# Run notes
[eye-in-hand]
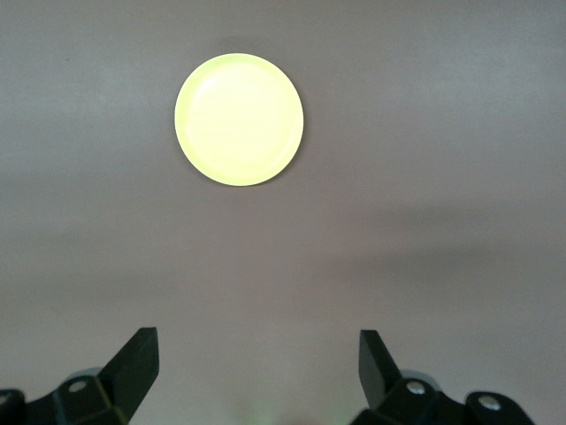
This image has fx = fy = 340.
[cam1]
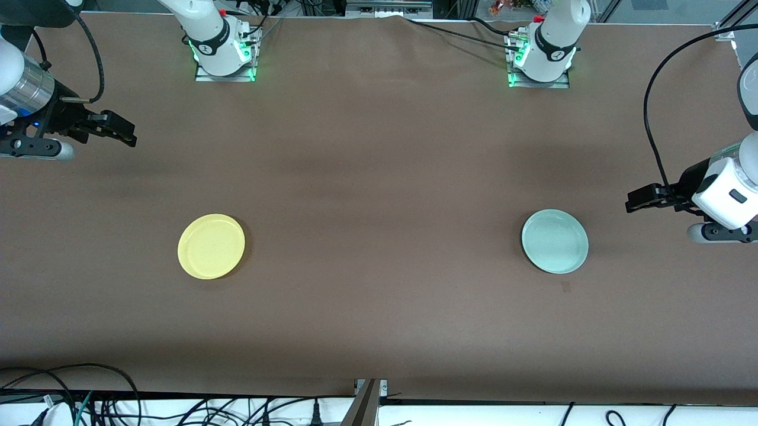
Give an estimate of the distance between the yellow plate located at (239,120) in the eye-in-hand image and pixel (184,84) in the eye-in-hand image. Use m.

around 0.090 m

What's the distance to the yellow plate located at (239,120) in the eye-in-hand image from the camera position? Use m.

around 0.503 m

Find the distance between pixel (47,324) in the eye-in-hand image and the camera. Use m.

around 0.572 m

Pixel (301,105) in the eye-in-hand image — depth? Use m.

around 0.501 m

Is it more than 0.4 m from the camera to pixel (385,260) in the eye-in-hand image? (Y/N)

Y

